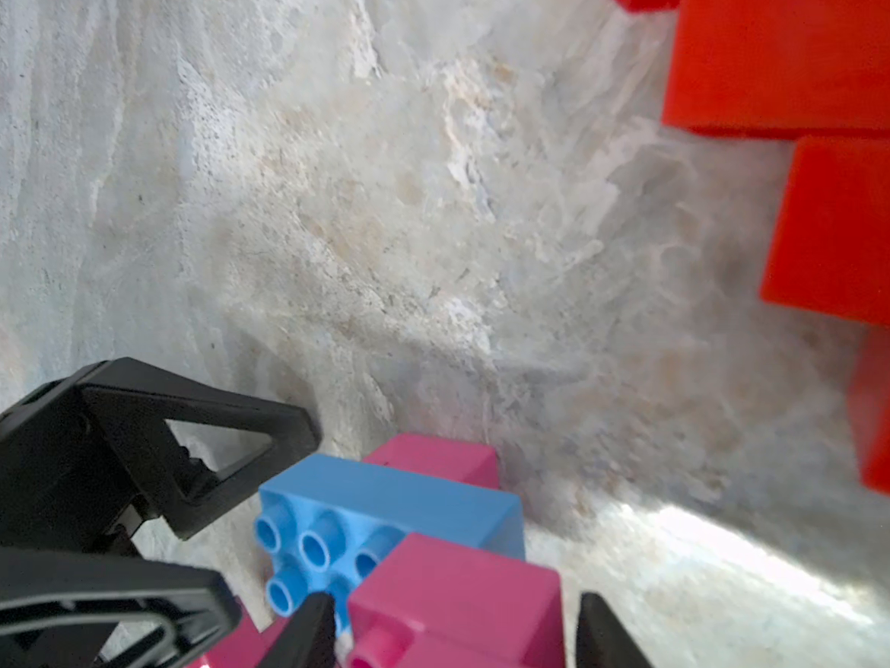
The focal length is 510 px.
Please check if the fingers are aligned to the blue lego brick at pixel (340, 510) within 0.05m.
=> yep
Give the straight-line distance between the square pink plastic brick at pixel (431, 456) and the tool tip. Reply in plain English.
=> The distance from the fingertips to the square pink plastic brick at pixel (431, 456) is 0.045m.
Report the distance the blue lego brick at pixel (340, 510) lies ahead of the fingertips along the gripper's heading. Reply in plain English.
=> For the fingertips to be even with the blue lego brick at pixel (340, 510), the arm must advance 0.021m.
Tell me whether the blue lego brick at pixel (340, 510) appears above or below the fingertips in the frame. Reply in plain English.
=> In the frame, the blue lego brick at pixel (340, 510) is above the fingertips.
